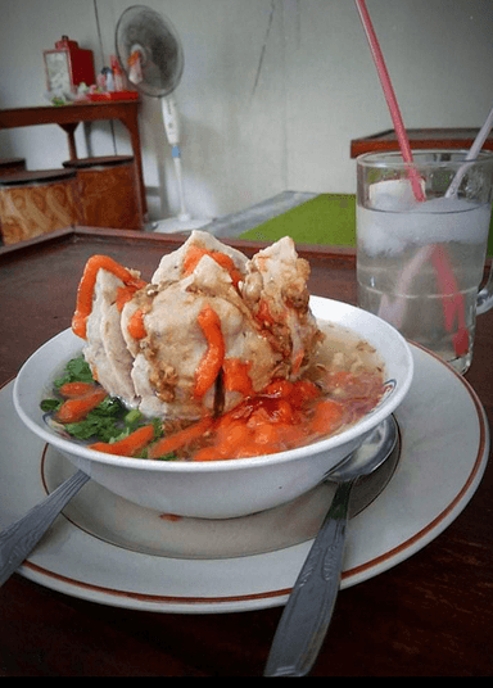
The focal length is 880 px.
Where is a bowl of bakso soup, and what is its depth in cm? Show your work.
Pixel: (211, 381)
Edge pixels: (14, 389), (411, 370)
Span in the image = sqrt((411 - 14)**2 + (389 - 370)**2) = 397 px
Actual span ~ 18.7 cm
Depth = focal length * actual span / span in the image = 880 * 18.7 / 397 = 41.5 cm
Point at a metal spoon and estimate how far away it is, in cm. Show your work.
Pixel: (325, 565)
Edge pixels: (281, 675), (389, 416)
Span in the image = sqrt((389 - 281)**2 + (675 - 416)**2) = 281 px
Actual span ~ 10.5 cm
Depth = focal length * actual span / span in the image = 880 * 10.5 / 281 = 32.9 cm
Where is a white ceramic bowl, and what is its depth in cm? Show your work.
Pixel: (218, 478)
Edge pixels: (34, 431), (403, 397)
Span in the image = sqrt((403 - 34)**2 + (431 - 397)**2) = 371 px
Actual span ~ 15.3 cm
Depth = focal length * actual span / span in the image = 880 * 15.3 / 371 = 36.3 cm
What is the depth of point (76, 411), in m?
0.424
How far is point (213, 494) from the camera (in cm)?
35.5
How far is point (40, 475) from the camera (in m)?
0.409
